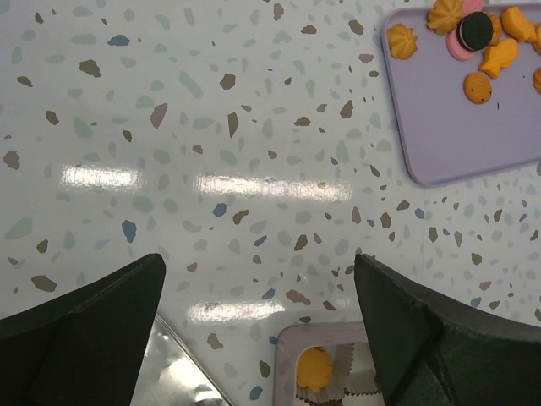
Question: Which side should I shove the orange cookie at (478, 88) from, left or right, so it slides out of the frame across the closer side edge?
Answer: left

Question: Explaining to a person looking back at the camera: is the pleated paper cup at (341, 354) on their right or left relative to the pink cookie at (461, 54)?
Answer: right

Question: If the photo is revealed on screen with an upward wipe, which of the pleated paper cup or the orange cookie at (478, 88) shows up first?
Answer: the pleated paper cup

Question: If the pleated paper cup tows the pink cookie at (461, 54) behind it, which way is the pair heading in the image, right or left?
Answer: left

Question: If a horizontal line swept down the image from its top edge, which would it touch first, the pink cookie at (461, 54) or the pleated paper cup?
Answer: the pink cookie

